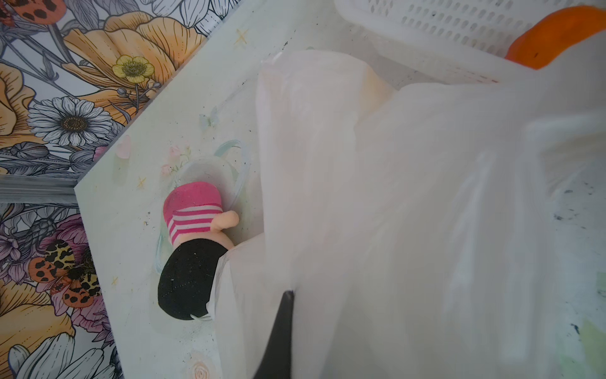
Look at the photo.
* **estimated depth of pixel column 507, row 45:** 9 inches
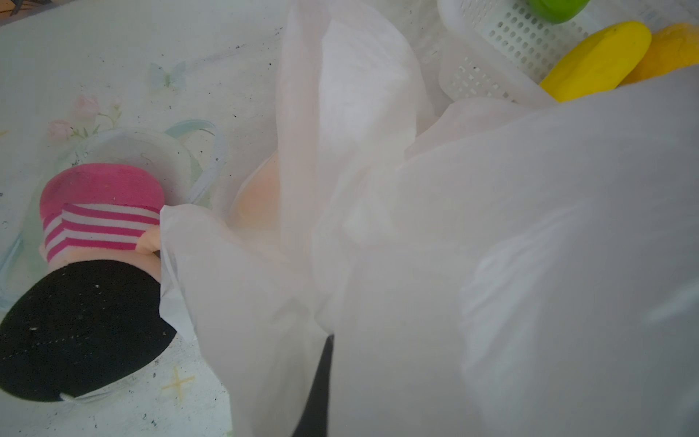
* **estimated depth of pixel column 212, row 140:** 11 inches
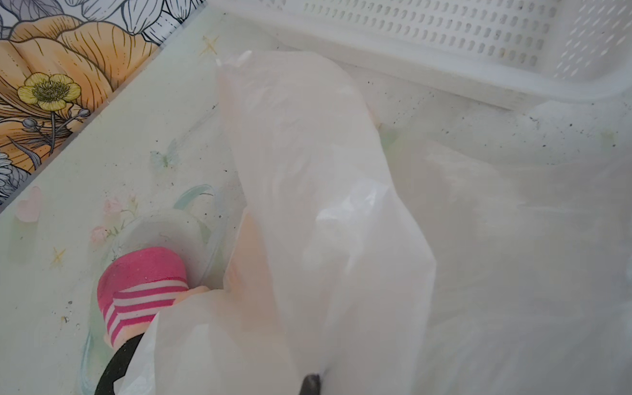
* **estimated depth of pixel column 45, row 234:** 18 inches
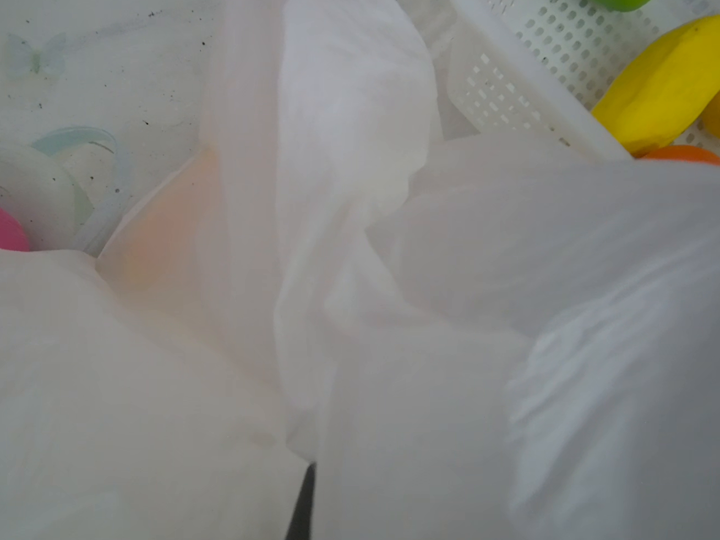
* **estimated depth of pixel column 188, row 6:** 11 inches
